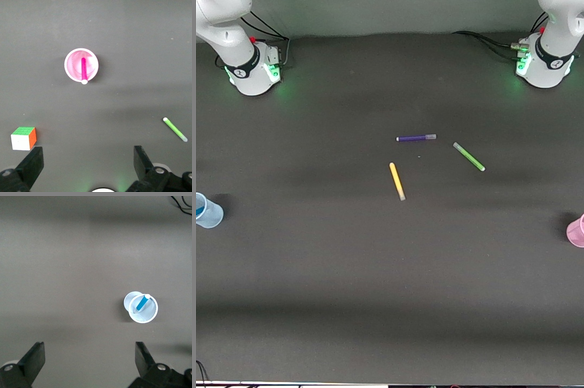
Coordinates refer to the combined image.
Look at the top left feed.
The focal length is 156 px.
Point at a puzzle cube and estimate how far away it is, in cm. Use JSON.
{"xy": [23, 137], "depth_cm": 52.3}
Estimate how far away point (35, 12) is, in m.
0.464
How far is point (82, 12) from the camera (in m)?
0.464
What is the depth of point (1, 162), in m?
0.624
